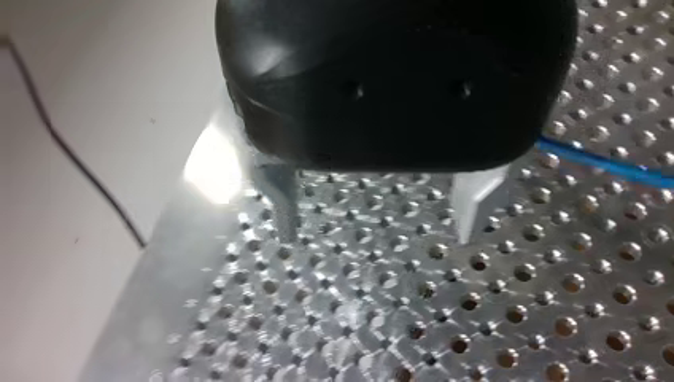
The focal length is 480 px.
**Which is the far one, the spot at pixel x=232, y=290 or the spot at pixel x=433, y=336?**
the spot at pixel x=232, y=290

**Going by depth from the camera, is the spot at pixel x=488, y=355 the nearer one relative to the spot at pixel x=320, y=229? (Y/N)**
Y

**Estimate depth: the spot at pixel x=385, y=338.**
229 millimeters

